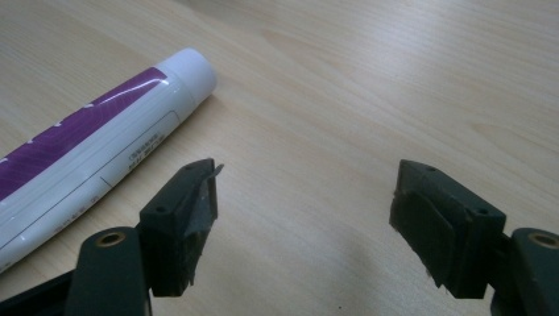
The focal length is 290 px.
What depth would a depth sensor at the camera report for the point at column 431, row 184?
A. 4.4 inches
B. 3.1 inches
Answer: B.
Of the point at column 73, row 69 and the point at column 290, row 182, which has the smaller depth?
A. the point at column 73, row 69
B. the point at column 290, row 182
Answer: B.
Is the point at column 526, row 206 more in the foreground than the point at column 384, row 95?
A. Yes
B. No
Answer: A.
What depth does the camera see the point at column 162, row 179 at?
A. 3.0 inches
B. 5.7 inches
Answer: B.
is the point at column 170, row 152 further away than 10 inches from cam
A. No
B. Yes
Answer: A.
